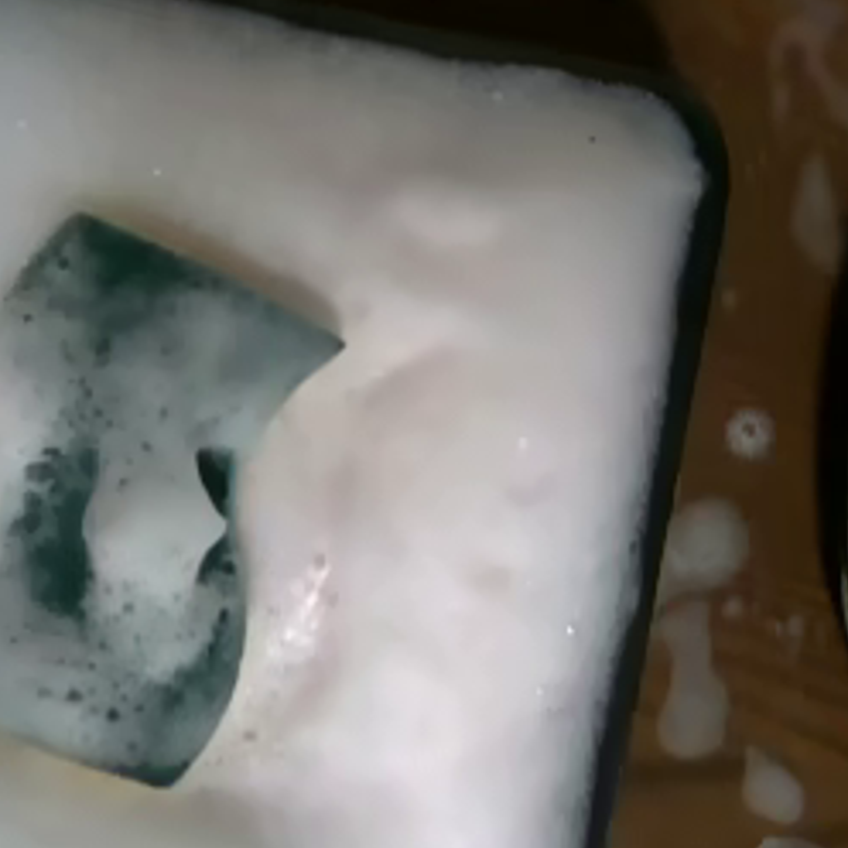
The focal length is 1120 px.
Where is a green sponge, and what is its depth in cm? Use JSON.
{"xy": [124, 507], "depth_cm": 24.2}
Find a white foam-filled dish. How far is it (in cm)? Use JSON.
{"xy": [559, 405], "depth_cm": 25.5}
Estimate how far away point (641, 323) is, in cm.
25.2
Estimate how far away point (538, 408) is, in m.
0.255
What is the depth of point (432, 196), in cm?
24.8
